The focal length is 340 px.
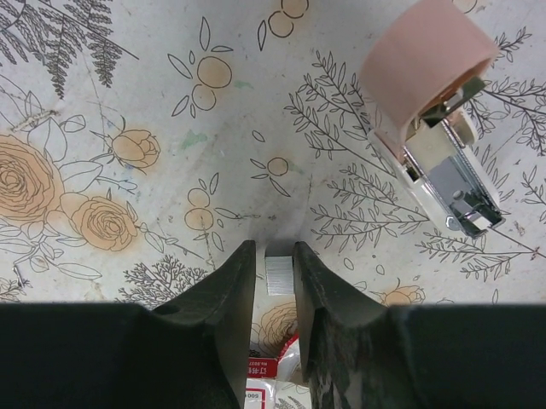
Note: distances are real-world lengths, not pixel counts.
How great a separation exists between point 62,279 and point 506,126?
0.208 m

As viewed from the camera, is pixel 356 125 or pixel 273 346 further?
pixel 273 346

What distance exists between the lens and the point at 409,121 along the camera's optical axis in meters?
0.065

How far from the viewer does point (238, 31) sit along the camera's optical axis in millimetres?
118

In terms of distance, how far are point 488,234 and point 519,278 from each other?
1.25 inches

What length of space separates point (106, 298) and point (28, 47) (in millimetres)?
113

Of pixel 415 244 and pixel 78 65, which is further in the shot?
pixel 415 244

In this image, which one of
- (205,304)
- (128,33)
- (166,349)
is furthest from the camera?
(128,33)

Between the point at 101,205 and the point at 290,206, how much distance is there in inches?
3.24

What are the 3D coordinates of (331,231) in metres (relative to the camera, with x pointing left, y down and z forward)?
(-0.025, 0.010, 0.149)

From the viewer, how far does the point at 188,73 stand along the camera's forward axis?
0.123 metres

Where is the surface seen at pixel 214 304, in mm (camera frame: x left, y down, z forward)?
(15, 23, 79)

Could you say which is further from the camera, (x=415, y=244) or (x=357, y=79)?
(x=415, y=244)

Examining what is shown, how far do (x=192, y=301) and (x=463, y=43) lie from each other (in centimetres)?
7.7

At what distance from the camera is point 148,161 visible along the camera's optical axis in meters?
0.137

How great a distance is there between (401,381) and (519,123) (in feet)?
0.457

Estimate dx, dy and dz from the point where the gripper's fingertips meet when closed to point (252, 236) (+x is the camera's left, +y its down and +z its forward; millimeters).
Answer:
(10, -6, 1)

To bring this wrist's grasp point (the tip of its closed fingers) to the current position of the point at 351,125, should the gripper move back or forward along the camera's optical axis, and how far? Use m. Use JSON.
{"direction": "back", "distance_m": 0.019}

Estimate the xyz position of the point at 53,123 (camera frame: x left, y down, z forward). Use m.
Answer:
(0.088, -0.034, 0.131)

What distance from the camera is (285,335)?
0.568 ft

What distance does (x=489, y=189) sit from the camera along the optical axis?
0.424 ft

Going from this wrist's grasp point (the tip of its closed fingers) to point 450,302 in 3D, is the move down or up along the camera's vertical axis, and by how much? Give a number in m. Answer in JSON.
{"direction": "down", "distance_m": 0.028}

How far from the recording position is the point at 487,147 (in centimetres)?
13.3

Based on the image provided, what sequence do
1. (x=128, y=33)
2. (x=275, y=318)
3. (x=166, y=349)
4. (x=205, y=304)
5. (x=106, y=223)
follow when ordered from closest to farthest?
1. (x=166, y=349)
2. (x=205, y=304)
3. (x=128, y=33)
4. (x=106, y=223)
5. (x=275, y=318)

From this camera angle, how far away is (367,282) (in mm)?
160

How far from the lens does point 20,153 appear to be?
13.6cm

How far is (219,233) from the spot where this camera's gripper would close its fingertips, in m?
0.026
